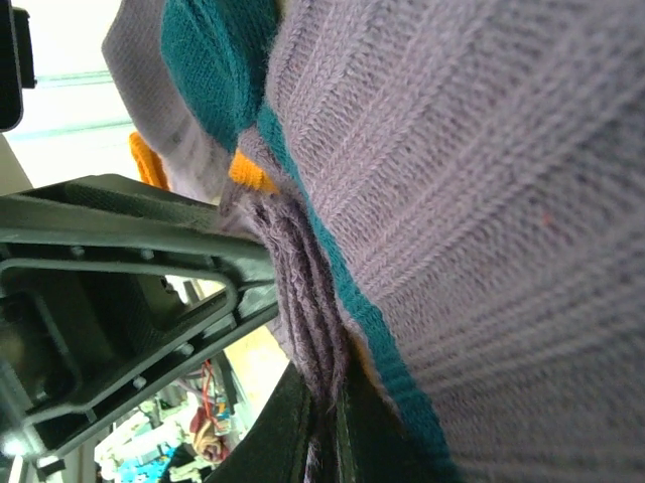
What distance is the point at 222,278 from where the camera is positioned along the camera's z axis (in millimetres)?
96

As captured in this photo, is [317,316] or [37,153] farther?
[37,153]

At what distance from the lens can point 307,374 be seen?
0.249 feet

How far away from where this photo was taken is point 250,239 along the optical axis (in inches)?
3.72

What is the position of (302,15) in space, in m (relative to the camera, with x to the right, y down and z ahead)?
(-0.003, -0.039, 0.068)

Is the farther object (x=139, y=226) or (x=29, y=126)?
(x=29, y=126)

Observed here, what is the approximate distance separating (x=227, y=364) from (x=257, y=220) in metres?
0.32

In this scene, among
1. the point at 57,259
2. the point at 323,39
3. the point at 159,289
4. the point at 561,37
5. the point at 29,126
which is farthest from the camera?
the point at 29,126

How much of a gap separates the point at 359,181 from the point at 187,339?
0.214ft

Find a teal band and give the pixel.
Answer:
[338,277]

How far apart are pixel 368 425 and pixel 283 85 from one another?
0.06 metres

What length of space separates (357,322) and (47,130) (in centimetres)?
67.6

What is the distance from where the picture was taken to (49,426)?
10.7 centimetres

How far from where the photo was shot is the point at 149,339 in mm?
113

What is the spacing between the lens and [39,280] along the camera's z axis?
0.10 meters

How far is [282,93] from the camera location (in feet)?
0.26

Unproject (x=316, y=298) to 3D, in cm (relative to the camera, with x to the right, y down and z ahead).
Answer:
(-0.1, 1.2, 8.1)

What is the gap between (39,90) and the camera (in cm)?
56.1
